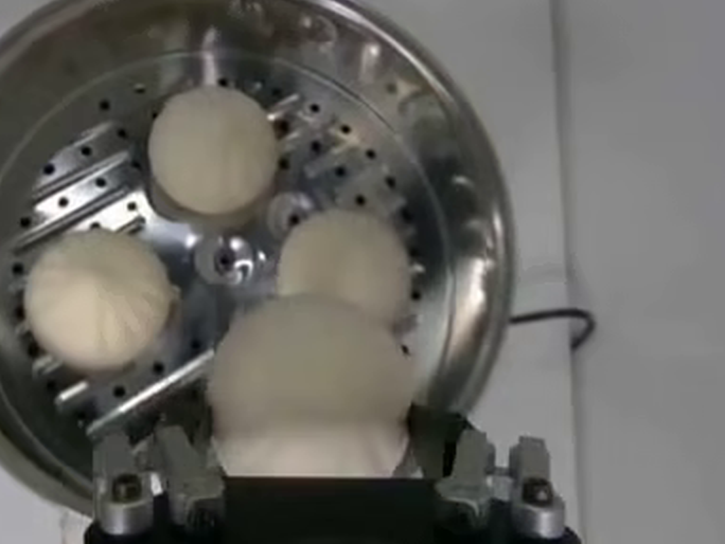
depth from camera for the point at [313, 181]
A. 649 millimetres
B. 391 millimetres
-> B.
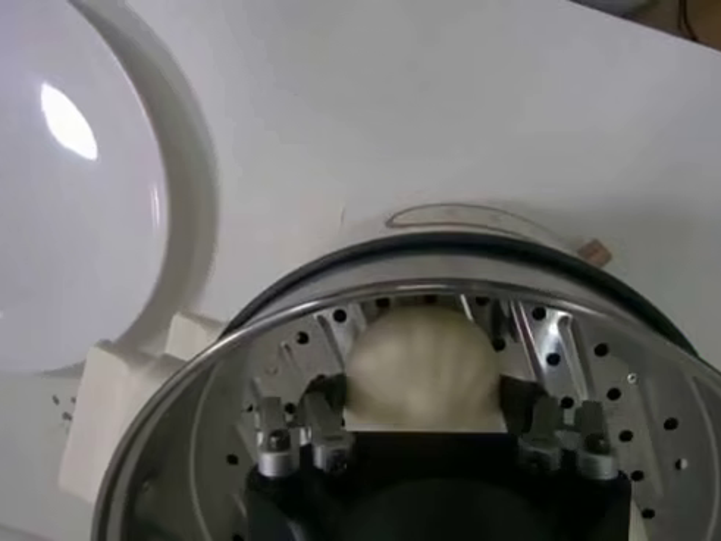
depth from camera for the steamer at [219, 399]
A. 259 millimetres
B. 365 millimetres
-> A.
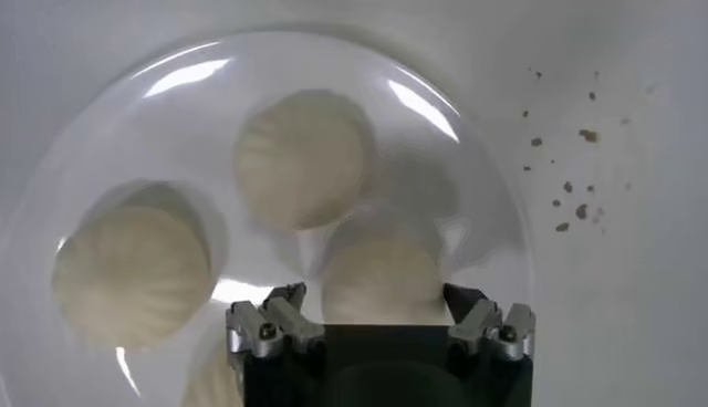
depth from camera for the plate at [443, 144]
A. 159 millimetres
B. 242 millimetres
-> B.
